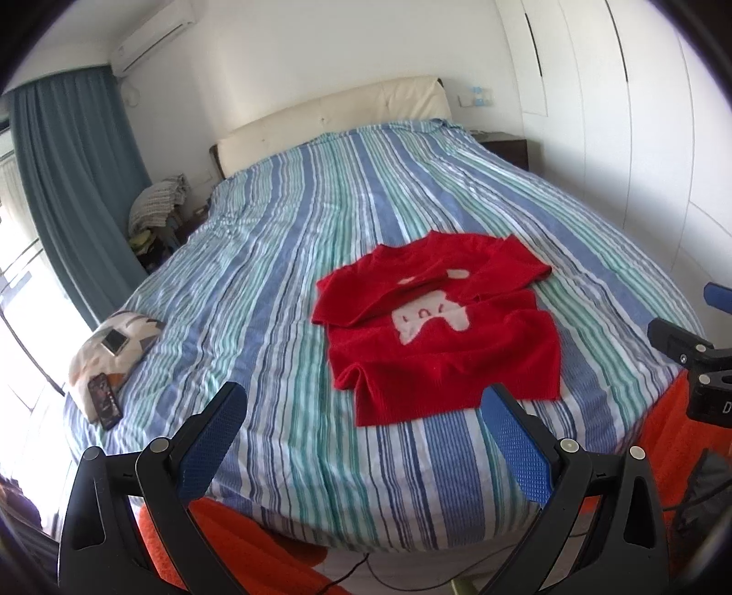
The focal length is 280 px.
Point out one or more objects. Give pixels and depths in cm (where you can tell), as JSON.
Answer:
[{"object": "small red sweater", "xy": [439, 330], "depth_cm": 39.5}, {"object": "blue curtain", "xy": [78, 183]}, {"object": "small cushion", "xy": [135, 352], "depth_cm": 57.4}, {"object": "striped bed", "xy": [284, 256], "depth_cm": 76.2}]

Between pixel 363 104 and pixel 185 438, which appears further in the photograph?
pixel 363 104

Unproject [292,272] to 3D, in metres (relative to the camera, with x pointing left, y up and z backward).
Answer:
(0.173, 0.082, -0.684)

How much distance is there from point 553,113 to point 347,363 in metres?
1.944

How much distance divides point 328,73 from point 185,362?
191.8 centimetres

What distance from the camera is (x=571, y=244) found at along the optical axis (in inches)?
18.55

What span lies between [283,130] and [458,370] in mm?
1803

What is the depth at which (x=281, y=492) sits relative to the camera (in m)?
0.289

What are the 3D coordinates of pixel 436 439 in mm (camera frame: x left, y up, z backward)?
(-86, -155, -291)

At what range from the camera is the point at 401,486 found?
267 mm

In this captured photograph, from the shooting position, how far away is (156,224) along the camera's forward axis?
1692 millimetres

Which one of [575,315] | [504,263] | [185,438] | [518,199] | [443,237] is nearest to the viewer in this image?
[185,438]

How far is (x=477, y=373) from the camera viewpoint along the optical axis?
0.333 metres

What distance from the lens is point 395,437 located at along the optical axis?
307mm

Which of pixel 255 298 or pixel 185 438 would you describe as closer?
pixel 185 438

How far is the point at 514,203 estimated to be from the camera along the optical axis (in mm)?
664

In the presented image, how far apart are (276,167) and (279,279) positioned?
119.3 cm

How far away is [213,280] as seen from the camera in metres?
0.792
